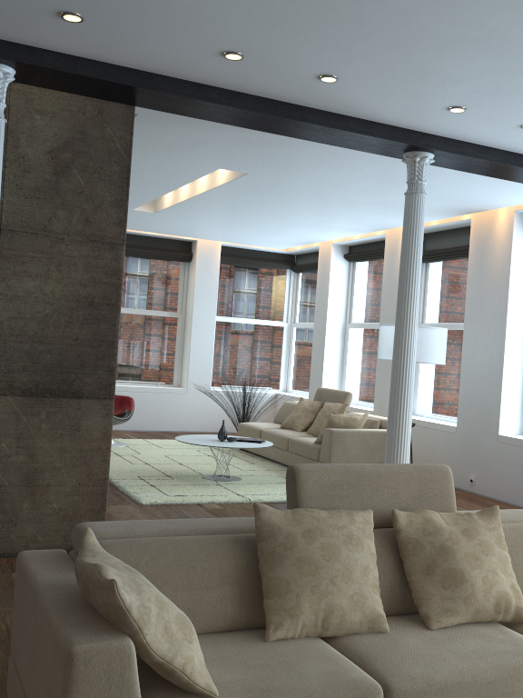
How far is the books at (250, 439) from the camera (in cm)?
851.0
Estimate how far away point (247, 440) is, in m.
8.480
